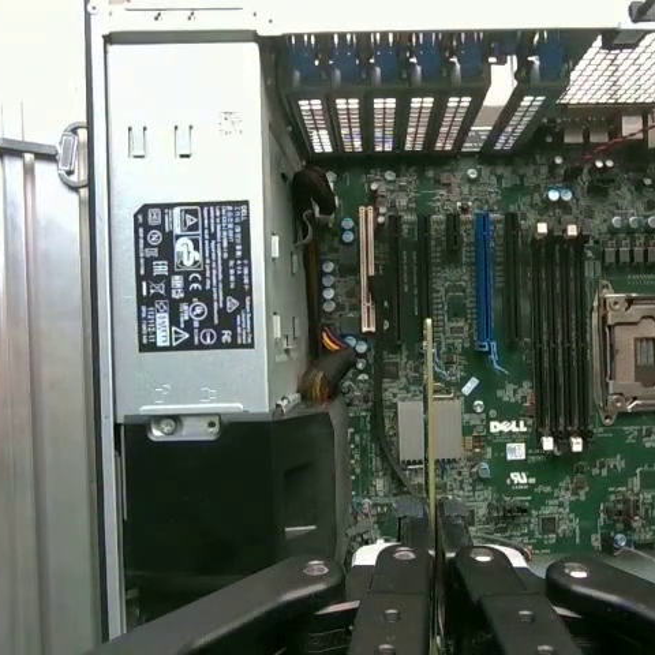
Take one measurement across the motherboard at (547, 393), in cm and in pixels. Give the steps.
Physical size ≈ 28.8 cm
Opposite edges: (540, 149), (552, 551)
Size in pixels = √((552 − 540)² + (551 − 149)²) = 402 px
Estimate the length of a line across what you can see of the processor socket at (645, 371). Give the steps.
Physical size ≈ 8.2 cm
Opposite edges: (644, 296), (646, 412)
Size in pixels = √((646 − 644)² + (412 − 296)²) = 116 px
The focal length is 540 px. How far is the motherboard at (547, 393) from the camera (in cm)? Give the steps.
Depth = focal length × physical size ÷ size in pixels = 540 × 28.8 ÷ 402 = 38.7 cm
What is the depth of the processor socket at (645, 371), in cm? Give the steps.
Depth = focal length × physical size ÷ size in pixels = 540 × 8.2 ÷ 116 = 38.2 cm
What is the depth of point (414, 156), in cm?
38.0
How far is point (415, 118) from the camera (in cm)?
31.2
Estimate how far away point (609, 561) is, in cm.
38.5
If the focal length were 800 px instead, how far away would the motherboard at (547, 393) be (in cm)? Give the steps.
Depth = focal length × physical size ÷ size in pixels = 800 × 28.8 ÷ 402 = 57.3 cm
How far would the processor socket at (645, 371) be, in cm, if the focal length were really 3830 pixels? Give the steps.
Depth = focal length × physical size ÷ size in pixels = 3830 × 8.2 ÷ 116 = 270.7 cm
